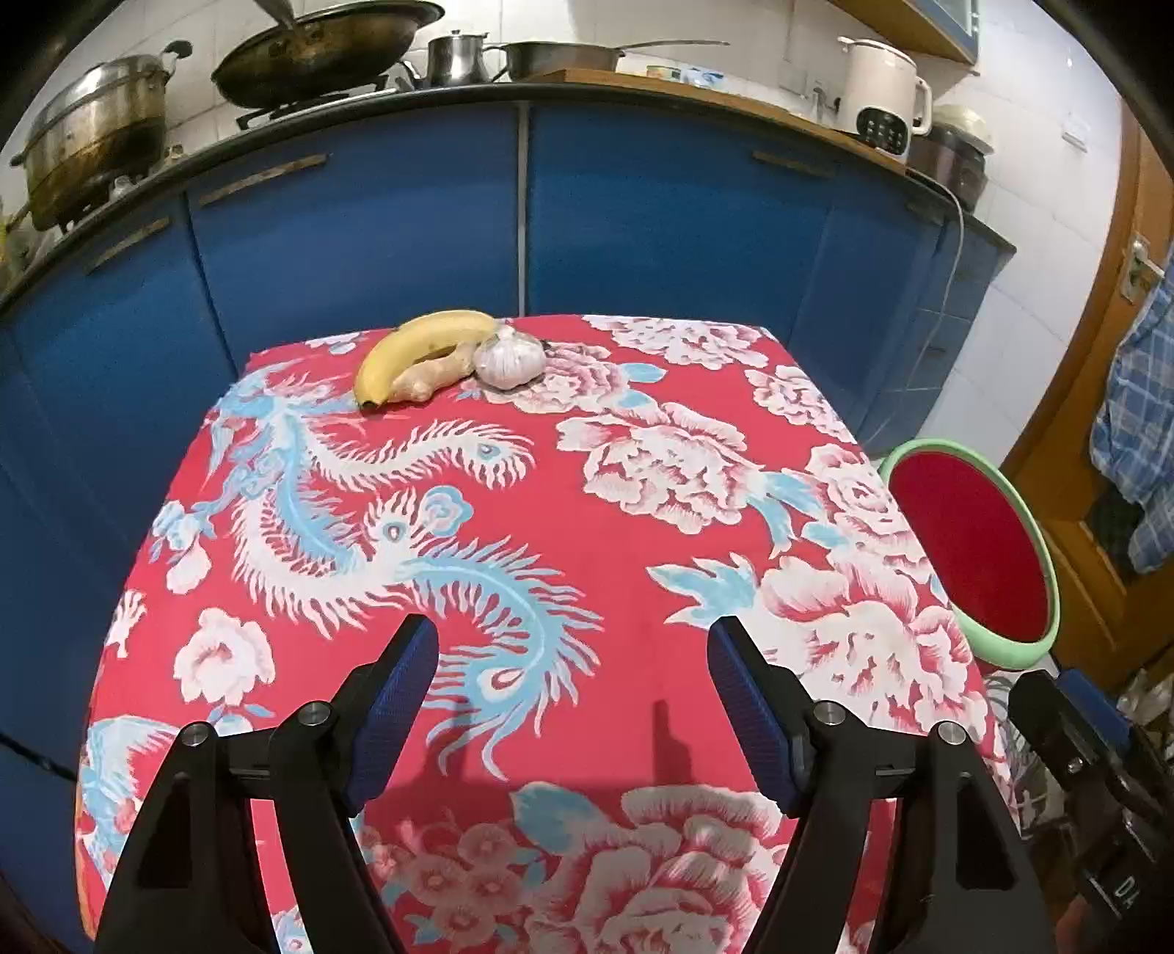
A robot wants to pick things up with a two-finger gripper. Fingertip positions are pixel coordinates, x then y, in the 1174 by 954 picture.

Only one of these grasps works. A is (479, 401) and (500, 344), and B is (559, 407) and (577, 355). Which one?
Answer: A

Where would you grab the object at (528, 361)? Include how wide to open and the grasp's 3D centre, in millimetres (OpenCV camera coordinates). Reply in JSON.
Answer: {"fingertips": [[470, 383], [548, 357]], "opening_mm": 69, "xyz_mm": [-51, -102, 337]}

